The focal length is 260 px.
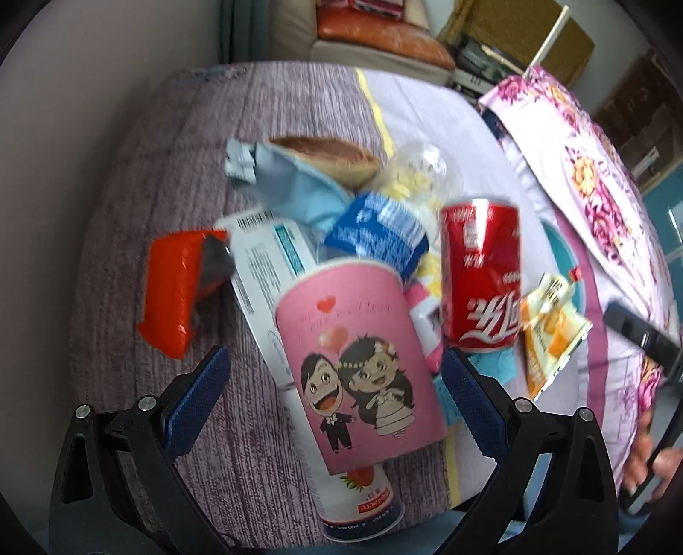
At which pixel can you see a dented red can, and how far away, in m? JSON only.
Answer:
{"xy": [483, 273], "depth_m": 0.132}

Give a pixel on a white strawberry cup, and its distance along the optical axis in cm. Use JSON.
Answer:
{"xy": [363, 500], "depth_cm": 11.0}

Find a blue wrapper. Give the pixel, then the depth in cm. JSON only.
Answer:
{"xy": [376, 235], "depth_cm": 14.4}

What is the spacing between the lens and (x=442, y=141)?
0.310 metres

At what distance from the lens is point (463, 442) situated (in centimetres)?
17.8

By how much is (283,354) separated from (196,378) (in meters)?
0.087

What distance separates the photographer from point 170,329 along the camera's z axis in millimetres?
129

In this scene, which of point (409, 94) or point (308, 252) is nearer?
point (308, 252)

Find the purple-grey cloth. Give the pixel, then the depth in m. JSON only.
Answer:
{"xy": [256, 448], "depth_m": 0.153}

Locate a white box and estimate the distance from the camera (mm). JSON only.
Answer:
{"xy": [261, 273], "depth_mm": 175}

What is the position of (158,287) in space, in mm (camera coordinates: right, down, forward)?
(-111, 6, 139)

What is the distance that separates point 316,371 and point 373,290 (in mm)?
43

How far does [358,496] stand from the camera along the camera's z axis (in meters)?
0.111

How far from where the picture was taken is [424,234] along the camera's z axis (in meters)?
0.155

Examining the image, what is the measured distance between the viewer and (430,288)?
0.177 meters

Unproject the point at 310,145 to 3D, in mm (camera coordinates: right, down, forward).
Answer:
(-23, -131, 236)

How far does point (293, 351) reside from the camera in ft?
0.370

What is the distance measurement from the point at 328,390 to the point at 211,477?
0.140m

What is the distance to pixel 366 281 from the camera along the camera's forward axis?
0.115 meters

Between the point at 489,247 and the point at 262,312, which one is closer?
the point at 489,247

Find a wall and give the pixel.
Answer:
(64, 171)

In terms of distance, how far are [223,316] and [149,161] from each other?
0.656 feet

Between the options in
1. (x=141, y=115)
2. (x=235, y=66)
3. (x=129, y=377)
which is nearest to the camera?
(x=129, y=377)
